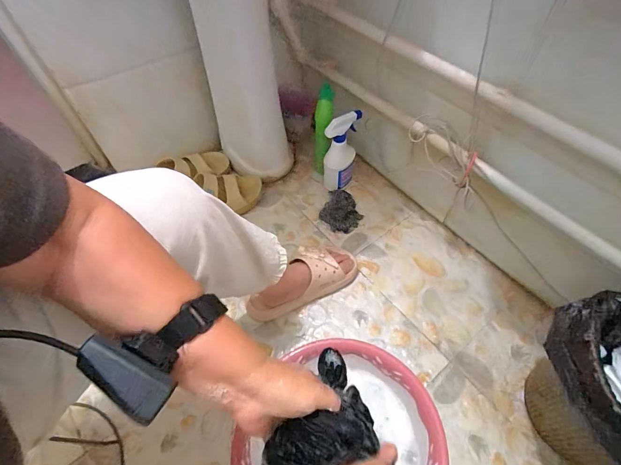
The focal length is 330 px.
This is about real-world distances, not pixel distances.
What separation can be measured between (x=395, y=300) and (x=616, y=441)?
0.408 m

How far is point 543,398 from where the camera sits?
0.511 m

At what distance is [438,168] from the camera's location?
694 mm

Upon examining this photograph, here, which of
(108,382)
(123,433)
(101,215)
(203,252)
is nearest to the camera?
(108,382)

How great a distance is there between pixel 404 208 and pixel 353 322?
34.0 centimetres

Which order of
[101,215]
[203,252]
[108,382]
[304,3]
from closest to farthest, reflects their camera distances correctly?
1. [108,382]
2. [101,215]
3. [203,252]
4. [304,3]

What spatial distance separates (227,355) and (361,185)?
0.708 metres

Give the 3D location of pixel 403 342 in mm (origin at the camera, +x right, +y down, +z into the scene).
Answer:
(193, 225, 669)

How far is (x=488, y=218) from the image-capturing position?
0.682 meters

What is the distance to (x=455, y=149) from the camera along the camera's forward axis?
643mm

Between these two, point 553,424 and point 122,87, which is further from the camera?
point 122,87

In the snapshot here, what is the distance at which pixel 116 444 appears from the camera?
0.591 m

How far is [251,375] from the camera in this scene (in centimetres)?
28.4

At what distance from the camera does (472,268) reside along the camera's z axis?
0.749 meters

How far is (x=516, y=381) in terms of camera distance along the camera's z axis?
616mm

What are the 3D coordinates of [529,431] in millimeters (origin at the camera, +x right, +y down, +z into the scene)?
(393, 357, 568)

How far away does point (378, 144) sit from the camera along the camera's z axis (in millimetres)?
856

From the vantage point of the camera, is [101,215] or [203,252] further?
[203,252]

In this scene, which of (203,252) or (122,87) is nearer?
(203,252)

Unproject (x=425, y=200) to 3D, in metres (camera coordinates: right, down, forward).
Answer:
(0.290, -0.079, 0.822)

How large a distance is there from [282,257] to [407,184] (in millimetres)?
451

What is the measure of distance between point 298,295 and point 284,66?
2.009 feet

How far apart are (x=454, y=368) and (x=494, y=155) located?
1.413 ft
